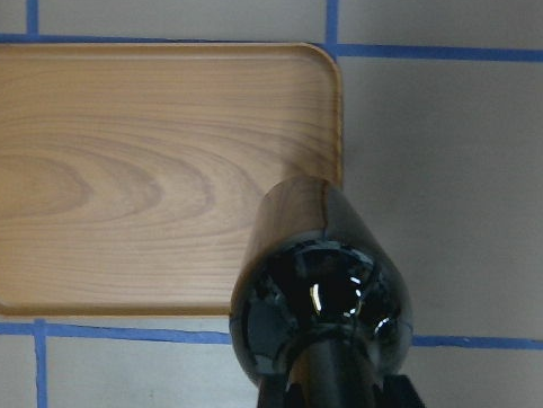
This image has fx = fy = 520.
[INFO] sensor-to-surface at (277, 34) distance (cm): 42.5
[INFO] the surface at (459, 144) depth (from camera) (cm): 42.6
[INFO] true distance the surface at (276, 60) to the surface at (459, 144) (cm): 16.5
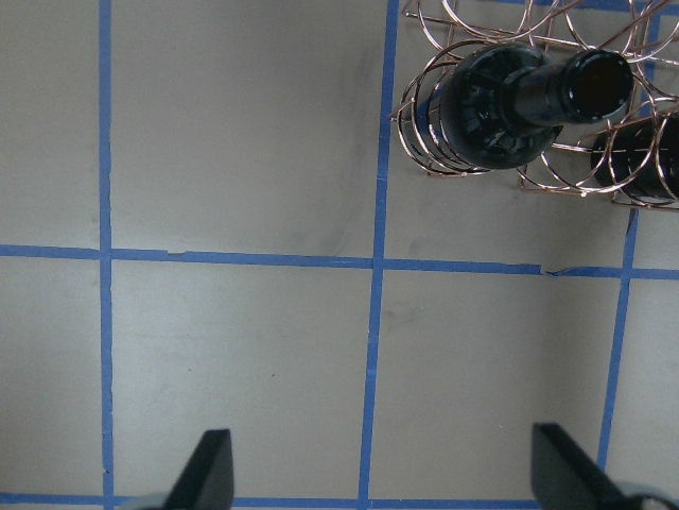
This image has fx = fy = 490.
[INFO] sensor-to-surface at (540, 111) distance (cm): 21.8
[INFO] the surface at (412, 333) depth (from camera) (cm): 46.0
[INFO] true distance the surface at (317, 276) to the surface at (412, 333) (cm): 10.3
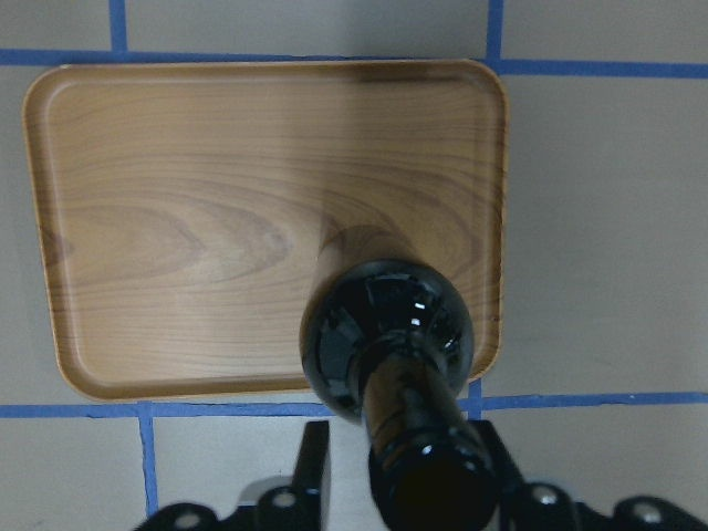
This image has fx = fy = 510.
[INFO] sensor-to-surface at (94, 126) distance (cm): 33.0
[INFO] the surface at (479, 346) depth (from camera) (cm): 37.3
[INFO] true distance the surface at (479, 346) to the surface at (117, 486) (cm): 28.8
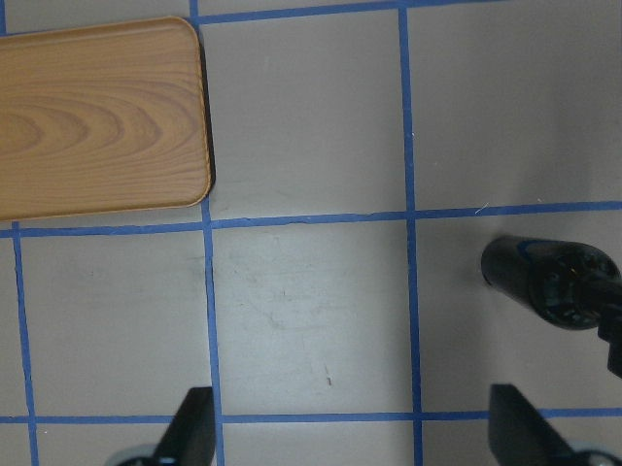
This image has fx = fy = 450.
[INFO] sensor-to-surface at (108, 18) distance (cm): 53.1
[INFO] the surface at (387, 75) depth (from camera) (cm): 51.2
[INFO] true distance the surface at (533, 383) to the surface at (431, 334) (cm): 13.0
